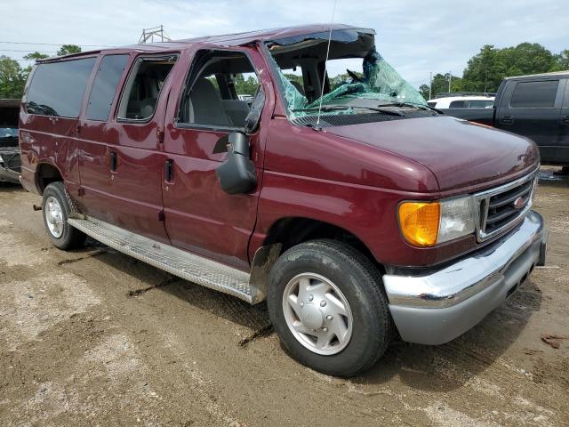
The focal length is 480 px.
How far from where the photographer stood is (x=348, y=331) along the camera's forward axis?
8.98 feet

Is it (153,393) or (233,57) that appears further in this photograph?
(233,57)

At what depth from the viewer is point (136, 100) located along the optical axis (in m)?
4.21

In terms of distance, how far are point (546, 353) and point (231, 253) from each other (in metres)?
2.19

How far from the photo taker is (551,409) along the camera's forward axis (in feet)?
8.33

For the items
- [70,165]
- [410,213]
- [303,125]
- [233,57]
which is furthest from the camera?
[70,165]

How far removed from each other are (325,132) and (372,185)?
466 mm

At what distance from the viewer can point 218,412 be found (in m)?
2.60

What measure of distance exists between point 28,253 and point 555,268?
558cm

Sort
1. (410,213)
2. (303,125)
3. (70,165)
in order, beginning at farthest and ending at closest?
1. (70,165)
2. (303,125)
3. (410,213)

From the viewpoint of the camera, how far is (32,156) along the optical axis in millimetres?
5480

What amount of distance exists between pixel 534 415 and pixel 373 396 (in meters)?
0.83

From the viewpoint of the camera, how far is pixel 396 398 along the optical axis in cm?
269

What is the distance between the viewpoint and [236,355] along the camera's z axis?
3166mm

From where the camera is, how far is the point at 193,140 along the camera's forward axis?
3.38 metres

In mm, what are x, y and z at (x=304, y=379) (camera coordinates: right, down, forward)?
(122, 1007, 2889)

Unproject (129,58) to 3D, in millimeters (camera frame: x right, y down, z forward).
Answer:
(-1357, -1357, 4160)

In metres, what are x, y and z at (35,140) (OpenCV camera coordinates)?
(-2.82, -0.83, 5.38)

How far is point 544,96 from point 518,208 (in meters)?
6.62

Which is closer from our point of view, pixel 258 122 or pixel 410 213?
pixel 410 213

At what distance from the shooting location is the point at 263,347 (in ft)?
10.7

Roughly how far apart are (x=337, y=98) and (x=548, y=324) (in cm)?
227

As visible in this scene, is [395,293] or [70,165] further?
[70,165]
